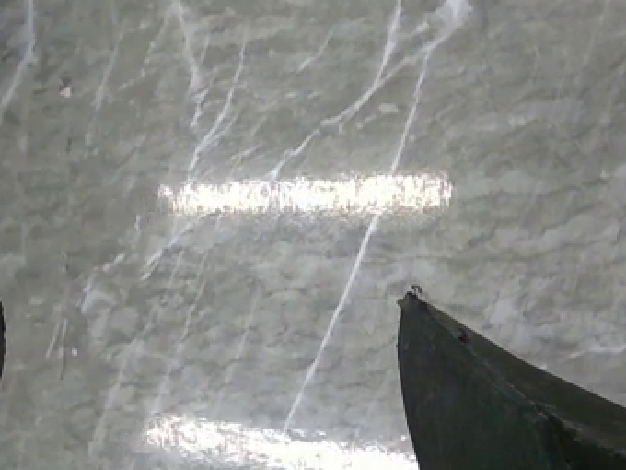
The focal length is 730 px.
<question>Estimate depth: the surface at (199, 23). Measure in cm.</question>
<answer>The surface at (199, 23) sits about 39.2 centimeters away.</answer>
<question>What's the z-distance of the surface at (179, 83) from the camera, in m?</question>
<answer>About 0.396 meters.</answer>
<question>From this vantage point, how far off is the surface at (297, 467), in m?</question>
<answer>That's 0.365 meters.</answer>
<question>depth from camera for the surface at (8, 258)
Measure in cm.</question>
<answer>The surface at (8, 258) sits about 44.3 centimeters away.</answer>
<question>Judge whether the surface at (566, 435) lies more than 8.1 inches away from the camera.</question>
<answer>no</answer>
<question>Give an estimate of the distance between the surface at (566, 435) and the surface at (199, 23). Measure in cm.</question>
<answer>Estimated: 35.0 centimeters.</answer>
